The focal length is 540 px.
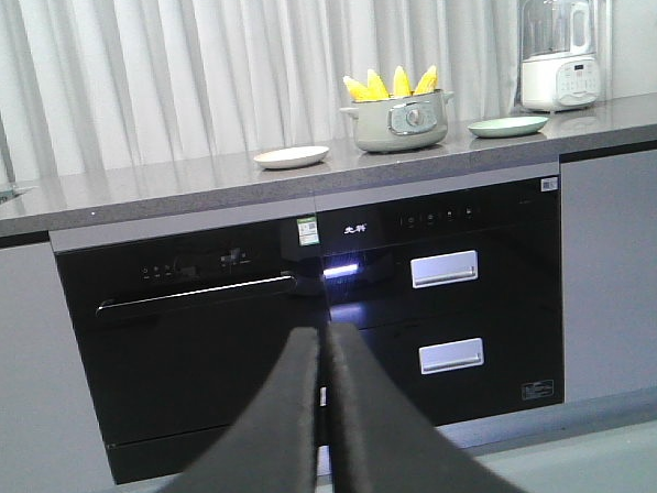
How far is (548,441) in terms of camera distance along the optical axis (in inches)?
60.05

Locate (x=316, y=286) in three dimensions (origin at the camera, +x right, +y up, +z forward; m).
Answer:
(-0.029, -0.096, 1.320)

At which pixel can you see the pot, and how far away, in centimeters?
(404, 120), 131.2 centimeters

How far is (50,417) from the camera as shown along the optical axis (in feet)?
4.346

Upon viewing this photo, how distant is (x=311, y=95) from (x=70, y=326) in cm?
103.2

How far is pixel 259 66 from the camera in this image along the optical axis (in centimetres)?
175.5

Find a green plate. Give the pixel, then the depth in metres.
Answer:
(507, 128), 1.354 metres

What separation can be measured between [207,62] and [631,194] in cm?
127.2

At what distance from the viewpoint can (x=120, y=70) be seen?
68.53 inches

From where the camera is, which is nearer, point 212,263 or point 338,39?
point 212,263

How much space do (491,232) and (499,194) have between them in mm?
96

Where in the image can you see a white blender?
(560, 50)

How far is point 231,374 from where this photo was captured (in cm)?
135.3

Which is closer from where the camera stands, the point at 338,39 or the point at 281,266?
the point at 281,266

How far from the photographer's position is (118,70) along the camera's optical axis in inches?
68.58

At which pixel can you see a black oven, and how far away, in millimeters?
(190,348), 1317 millimeters

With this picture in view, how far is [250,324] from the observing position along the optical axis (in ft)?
4.330

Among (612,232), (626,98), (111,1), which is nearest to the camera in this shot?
(612,232)

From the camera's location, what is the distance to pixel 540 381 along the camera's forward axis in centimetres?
148.2

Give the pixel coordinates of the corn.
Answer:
(398,85)

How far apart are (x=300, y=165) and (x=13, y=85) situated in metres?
1.048

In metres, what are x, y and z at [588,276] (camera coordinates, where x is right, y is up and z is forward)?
(0.654, -0.075, 1.407)

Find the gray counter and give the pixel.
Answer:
(146, 186)
